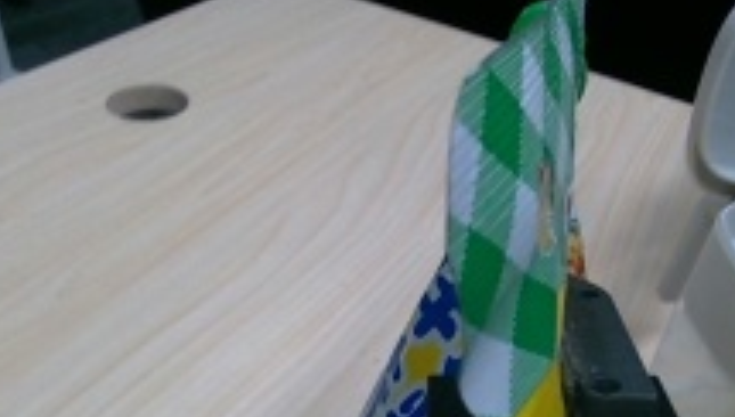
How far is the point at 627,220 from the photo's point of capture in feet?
1.41

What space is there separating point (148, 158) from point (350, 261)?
14.5 centimetres

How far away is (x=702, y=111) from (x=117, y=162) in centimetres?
32.3

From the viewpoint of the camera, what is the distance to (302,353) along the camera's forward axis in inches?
13.03

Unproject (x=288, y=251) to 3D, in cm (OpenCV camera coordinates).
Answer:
(-3.9, 2.3, 39.1)

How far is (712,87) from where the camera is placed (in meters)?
0.25

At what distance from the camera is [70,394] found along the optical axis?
308 millimetres

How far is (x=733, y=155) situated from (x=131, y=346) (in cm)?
25.9

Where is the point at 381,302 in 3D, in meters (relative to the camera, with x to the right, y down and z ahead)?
(0.007, 0.046, 0.361)

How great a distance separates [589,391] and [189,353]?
27.3 centimetres

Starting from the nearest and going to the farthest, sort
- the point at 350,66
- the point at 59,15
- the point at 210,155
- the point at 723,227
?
the point at 723,227 → the point at 210,155 → the point at 350,66 → the point at 59,15

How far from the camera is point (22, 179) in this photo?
0.43 metres

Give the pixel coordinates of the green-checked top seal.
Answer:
(521,155)

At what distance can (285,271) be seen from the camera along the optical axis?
14.85 inches

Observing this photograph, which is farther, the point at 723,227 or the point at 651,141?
the point at 651,141

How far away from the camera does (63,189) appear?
424 mm

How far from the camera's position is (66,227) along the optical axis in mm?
398

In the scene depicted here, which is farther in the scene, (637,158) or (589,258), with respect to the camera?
(637,158)
